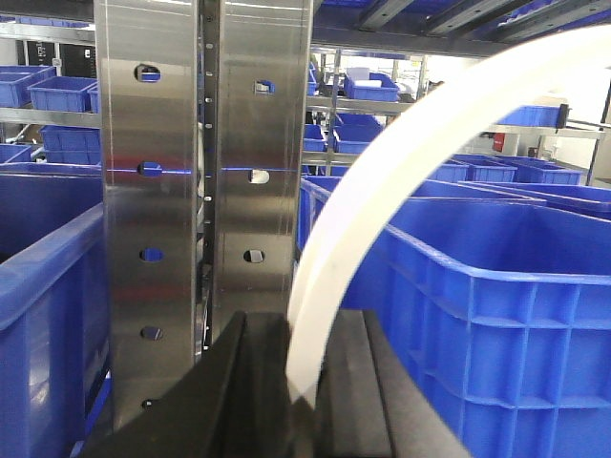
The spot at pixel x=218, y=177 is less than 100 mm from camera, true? No.
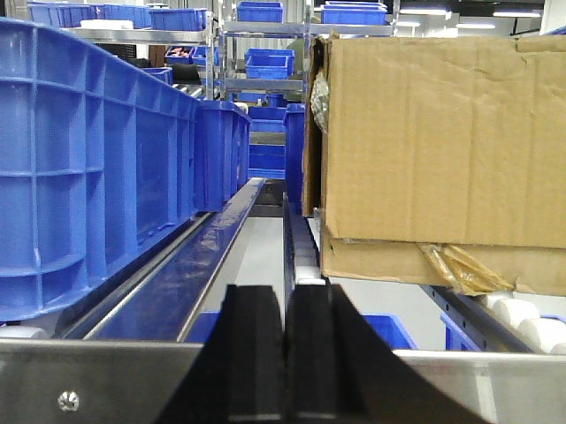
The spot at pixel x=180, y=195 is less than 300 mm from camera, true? No.
